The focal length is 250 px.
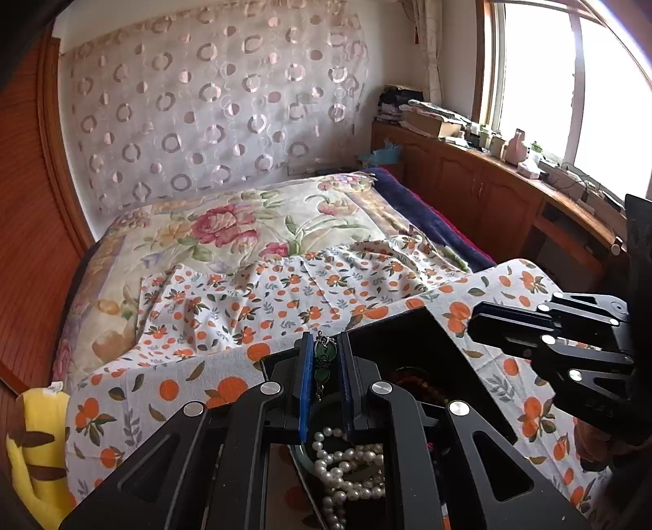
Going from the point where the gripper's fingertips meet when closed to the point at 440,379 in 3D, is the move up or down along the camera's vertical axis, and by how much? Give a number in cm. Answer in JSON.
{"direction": "down", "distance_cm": 4.4}

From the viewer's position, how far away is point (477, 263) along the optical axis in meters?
0.757

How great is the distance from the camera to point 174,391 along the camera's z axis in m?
0.175

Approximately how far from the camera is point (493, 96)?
45.84 inches

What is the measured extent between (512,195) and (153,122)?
223.9 centimetres

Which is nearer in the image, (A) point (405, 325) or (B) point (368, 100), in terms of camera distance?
(A) point (405, 325)

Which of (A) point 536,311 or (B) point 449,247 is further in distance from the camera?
(B) point 449,247

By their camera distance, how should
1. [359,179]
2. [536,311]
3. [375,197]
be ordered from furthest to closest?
[359,179], [375,197], [536,311]

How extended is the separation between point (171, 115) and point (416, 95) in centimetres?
183.1

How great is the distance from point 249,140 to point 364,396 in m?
1.911

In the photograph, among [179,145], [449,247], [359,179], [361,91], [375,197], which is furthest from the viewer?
[361,91]

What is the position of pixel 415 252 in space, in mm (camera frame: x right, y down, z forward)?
(274, -77, 737)

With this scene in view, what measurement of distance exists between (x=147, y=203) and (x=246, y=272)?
152.2 cm

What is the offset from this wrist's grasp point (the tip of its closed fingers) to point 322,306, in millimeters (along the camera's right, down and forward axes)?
(-7, 33, 462)

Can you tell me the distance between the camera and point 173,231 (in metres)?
0.861

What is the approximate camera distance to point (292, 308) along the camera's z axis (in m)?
0.594

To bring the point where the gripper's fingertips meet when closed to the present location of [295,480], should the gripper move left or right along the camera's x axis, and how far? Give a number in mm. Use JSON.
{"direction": "left", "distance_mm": 21}

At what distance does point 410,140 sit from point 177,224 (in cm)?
157.4

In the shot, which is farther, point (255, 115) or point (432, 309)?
point (255, 115)

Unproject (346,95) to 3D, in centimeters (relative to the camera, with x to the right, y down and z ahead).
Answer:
(16.3, -141.5, 157.1)

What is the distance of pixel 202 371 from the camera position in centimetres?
19.3

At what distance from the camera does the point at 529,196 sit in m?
0.884

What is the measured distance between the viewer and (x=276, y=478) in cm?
13.3

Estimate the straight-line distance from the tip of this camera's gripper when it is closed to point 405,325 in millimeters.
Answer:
76

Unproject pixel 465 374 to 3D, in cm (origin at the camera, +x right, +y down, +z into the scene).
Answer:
(9.6, 6.7, 14.4)

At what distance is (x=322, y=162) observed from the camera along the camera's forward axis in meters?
1.877

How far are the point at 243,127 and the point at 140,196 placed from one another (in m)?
0.931
